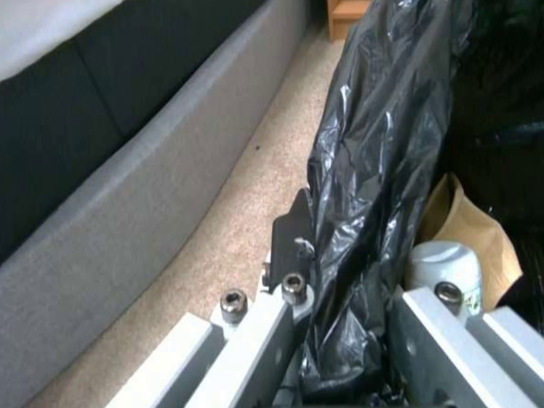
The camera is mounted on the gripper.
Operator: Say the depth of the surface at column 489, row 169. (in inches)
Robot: 8.5 inches from the camera.
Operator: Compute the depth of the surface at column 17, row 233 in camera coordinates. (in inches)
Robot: I'd say 14.5 inches.
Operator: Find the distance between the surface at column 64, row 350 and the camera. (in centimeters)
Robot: Its depth is about 46.7 centimeters.
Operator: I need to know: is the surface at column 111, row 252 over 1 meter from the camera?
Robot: Nope.
